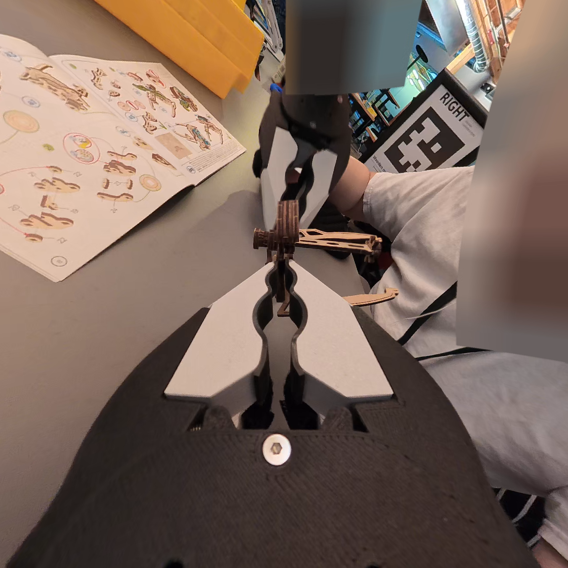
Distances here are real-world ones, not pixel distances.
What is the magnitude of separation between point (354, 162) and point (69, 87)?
1.271 feet

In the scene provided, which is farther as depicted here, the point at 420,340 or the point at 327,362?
the point at 420,340

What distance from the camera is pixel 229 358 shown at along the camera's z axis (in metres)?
0.075

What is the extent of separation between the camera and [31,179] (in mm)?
140

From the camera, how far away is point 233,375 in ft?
0.228

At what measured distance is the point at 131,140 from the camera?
0.637 ft

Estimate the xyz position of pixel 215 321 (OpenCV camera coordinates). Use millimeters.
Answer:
(-26, 14, 89)

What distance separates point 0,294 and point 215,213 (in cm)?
16.2

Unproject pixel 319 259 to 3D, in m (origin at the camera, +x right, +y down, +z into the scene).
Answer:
(0.052, -0.035, 0.342)

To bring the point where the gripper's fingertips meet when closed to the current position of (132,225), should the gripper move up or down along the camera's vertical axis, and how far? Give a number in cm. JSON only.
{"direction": "up", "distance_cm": 2.7}

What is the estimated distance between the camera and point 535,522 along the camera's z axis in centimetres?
43.1

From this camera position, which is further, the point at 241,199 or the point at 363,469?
the point at 241,199

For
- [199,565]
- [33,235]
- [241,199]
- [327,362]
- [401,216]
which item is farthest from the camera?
[401,216]

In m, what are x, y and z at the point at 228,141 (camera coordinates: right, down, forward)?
(-0.077, -0.196, 0.328)

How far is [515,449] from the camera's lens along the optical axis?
0.235 metres

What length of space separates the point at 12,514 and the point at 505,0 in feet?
26.023

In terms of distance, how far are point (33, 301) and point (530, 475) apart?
42.3cm

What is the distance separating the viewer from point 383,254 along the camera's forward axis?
0.675m

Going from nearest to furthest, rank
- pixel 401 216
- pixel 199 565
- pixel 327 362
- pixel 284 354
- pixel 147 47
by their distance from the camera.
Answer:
pixel 199 565, pixel 327 362, pixel 284 354, pixel 147 47, pixel 401 216

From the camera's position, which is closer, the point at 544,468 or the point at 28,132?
the point at 28,132

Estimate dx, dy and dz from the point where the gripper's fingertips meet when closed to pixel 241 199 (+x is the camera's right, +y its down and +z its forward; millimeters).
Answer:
(-50, -86, 131)

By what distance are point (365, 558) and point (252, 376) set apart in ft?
0.138

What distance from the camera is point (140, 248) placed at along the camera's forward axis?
16.9cm

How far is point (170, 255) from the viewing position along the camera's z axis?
0.183m

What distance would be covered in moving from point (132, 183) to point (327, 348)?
18.9 cm

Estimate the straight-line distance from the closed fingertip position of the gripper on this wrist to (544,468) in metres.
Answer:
0.313

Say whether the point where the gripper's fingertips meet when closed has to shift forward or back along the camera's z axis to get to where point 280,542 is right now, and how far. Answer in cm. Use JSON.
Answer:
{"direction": "back", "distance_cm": 11.4}
